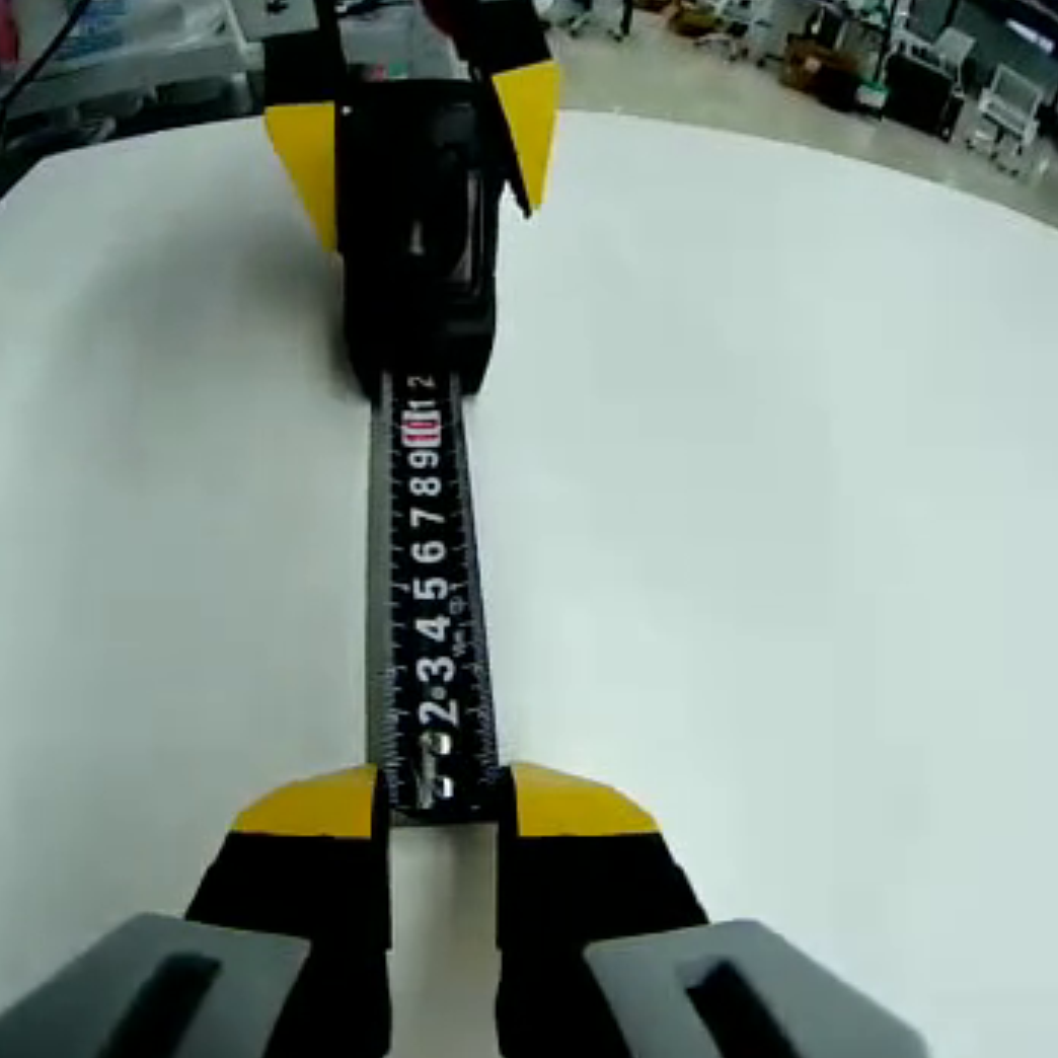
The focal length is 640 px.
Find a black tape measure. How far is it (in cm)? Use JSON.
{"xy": [433, 676], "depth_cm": 13.0}
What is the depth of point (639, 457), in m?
0.187
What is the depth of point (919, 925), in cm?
9.4
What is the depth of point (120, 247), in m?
0.263
